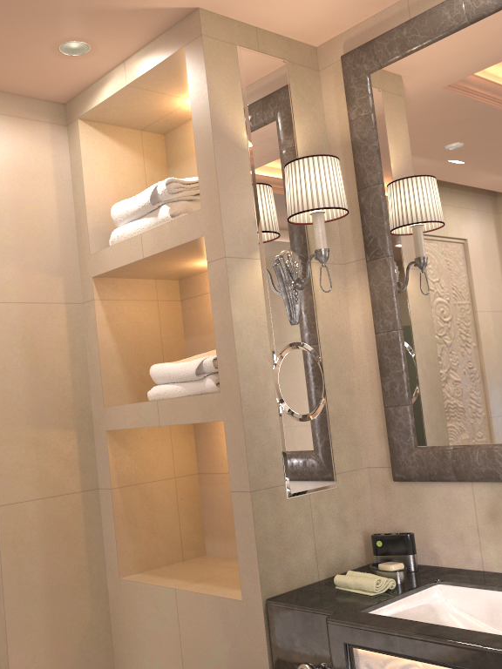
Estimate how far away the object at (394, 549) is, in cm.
220.5
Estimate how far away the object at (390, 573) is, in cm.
211.1
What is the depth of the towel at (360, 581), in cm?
204.5
